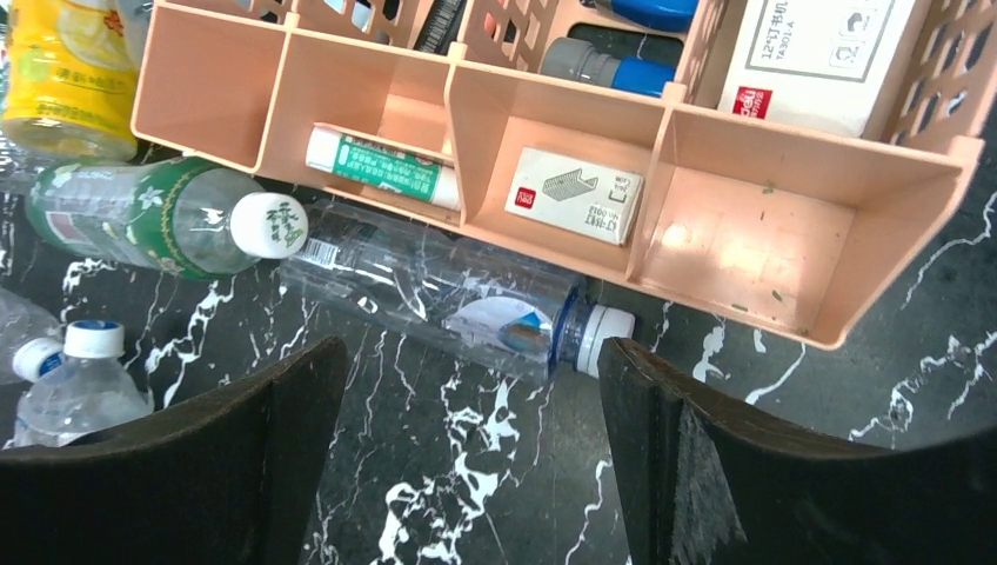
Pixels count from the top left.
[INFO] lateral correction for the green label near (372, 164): Left 5 cm.
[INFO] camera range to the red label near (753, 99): 20 cm.
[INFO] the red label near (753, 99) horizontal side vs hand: Right.
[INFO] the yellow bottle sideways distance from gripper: Left 25 cm.
